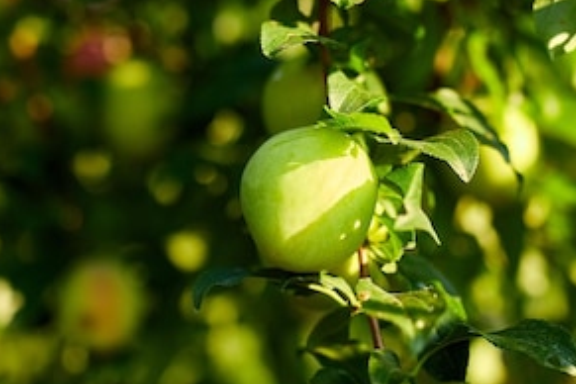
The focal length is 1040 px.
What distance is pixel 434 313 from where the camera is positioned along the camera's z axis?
579mm

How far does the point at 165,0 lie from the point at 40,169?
0.26m

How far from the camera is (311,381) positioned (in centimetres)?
54

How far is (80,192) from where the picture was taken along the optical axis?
108 cm

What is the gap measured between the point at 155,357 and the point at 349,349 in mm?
490

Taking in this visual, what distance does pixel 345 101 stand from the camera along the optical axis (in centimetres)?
53

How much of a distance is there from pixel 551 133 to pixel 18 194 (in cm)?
52

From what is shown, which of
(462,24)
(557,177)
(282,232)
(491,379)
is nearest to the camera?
(282,232)

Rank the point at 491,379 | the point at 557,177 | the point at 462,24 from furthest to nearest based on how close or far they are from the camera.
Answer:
the point at 491,379 → the point at 557,177 → the point at 462,24

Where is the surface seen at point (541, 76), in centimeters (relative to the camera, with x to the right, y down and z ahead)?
(20, -9, 83)

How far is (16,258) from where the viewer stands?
1019mm

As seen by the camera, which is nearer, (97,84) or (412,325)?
(412,325)

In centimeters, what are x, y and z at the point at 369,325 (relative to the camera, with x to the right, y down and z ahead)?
(5, 8, 60)

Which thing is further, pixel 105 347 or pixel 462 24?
pixel 105 347

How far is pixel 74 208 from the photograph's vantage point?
107cm

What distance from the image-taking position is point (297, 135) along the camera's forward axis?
0.56 m

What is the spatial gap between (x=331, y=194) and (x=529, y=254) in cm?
53

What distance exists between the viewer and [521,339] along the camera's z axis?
1.71 ft

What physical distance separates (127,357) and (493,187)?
17.0 inches

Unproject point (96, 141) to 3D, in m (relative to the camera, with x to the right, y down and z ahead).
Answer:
(-0.21, -0.05, 1.12)

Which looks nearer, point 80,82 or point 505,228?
point 505,228

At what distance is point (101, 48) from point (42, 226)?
0.26 m

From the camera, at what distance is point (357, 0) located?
563mm
